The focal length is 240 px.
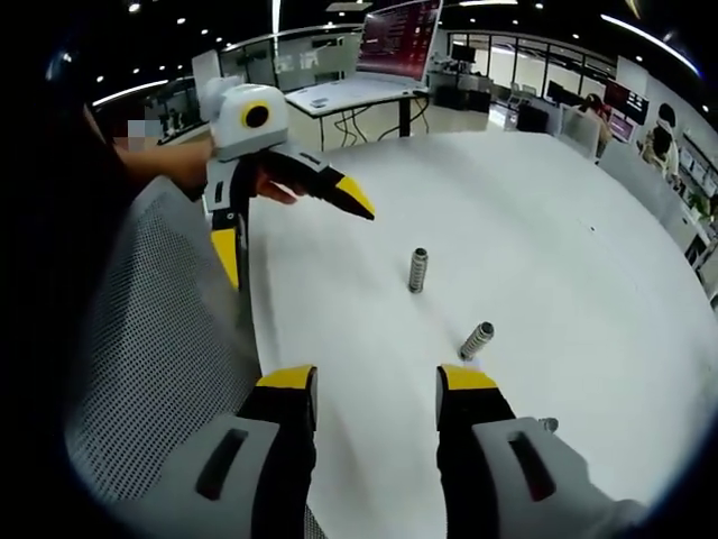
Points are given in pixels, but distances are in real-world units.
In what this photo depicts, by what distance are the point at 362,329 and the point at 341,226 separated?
0.538 feet

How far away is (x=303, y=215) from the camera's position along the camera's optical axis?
36.4 cm

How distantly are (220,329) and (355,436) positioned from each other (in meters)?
0.173

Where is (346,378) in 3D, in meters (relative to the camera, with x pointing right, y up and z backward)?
(-0.019, -0.101, -0.198)

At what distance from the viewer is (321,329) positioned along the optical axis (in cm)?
23.3

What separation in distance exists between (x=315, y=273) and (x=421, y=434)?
0.209 m

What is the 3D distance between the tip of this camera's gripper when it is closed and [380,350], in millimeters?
90

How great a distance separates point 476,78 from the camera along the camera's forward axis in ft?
10.576

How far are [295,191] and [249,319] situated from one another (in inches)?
6.45

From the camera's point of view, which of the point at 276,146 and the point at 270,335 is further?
the point at 270,335

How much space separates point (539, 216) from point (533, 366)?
280mm

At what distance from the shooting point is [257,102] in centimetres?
15.0

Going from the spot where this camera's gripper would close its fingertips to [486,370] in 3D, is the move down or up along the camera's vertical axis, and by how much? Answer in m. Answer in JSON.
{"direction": "down", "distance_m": 0.035}

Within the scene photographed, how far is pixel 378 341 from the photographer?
220 millimetres

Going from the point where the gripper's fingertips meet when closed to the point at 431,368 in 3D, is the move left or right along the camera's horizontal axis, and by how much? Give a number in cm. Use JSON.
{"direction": "right", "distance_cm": 5.4}

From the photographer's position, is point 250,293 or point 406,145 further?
point 406,145

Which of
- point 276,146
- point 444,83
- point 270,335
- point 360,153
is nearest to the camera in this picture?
point 276,146

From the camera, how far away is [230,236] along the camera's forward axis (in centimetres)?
17.0

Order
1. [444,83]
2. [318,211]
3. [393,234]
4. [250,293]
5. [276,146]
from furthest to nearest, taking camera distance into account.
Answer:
1. [444,83]
2. [318,211]
3. [393,234]
4. [250,293]
5. [276,146]

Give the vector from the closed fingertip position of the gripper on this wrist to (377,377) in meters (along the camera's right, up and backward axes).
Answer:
(0.005, -0.037, -0.071)

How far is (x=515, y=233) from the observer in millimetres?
310

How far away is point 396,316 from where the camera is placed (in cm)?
23.7

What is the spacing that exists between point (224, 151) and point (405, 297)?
235mm

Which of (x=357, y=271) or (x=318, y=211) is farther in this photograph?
(x=318, y=211)

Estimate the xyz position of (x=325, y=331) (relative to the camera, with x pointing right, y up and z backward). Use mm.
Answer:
(-42, -65, -230)

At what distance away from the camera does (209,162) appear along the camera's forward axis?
0.605 feet

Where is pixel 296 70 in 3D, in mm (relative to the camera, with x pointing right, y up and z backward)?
(-1456, 4036, -3482)
